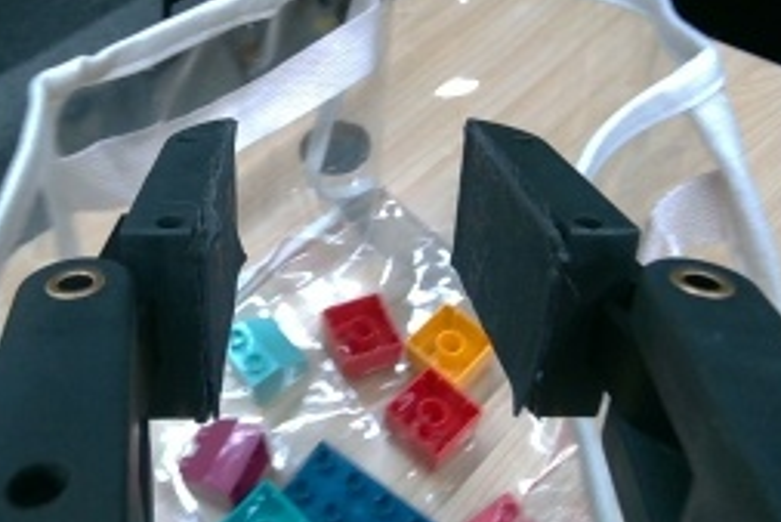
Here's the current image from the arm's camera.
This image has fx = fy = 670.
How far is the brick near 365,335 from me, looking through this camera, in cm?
It's roughly 33.1 cm from the lens.
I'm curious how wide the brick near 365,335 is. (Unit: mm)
Close to 34 mm.
